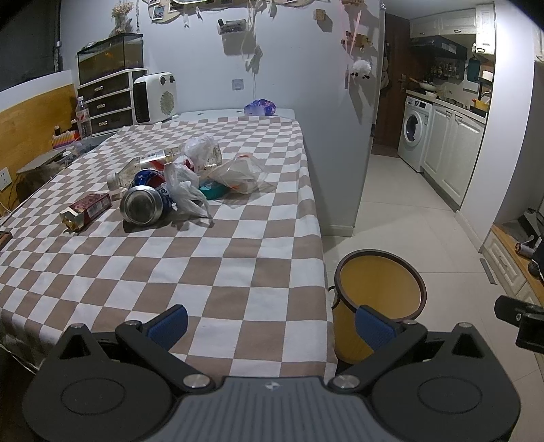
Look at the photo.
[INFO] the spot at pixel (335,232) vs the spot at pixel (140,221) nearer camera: The spot at pixel (140,221)
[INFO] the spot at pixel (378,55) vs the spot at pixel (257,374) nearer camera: The spot at pixel (257,374)
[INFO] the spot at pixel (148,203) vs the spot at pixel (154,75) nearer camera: The spot at pixel (148,203)
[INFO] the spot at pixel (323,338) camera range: 22 cm
